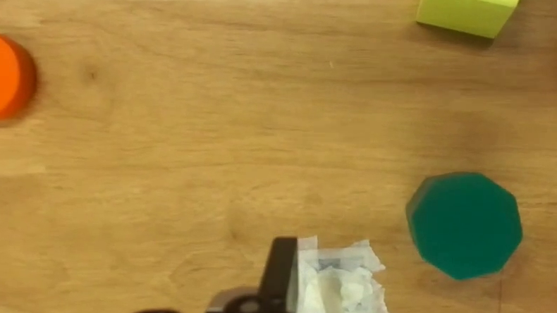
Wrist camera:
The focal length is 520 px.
### Taking 9 cm as the threshold, is the spot at pixel (471, 78) beyond it from the camera? Answer yes or no.
Yes

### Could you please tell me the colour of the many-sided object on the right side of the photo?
It is a dark teal green.

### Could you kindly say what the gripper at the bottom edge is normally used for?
It is normally used for grasping and moving objects.

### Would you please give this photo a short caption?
Colourful shapes on a wooden surface

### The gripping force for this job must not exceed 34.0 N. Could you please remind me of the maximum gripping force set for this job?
34.0 N

### Estimate the camera's range to the green block at pixel (466, 226). Give it in cm.
17.2 cm

